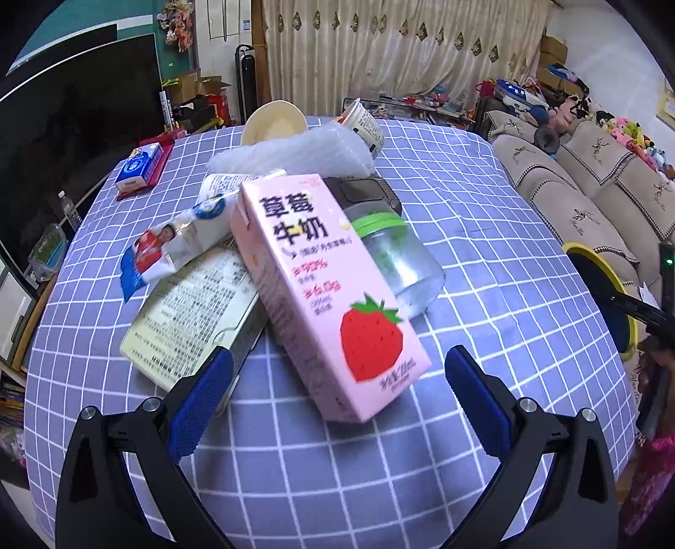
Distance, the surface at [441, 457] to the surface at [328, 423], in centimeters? about 6.7 cm
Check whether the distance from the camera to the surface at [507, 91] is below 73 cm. no
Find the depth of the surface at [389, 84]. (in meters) about 2.069 m
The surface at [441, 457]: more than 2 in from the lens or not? yes
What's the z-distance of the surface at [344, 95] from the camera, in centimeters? about 218.5 cm
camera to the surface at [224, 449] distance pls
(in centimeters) about 10.9 cm
